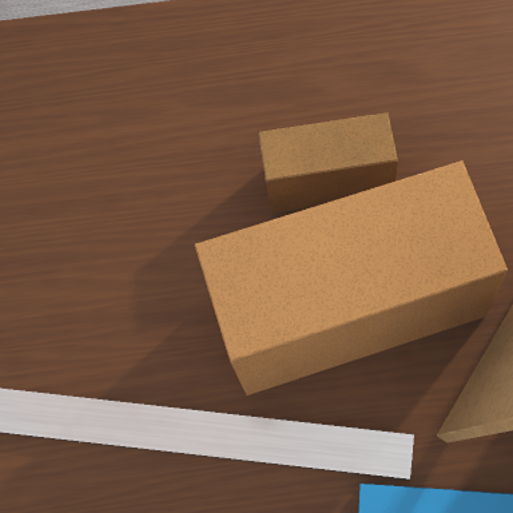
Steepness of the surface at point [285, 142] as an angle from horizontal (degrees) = 0
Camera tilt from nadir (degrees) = 20
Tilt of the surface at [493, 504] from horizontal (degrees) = 0
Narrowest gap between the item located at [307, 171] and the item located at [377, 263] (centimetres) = 2.6
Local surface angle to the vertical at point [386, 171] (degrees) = 0
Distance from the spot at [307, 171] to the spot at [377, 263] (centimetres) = 8.5
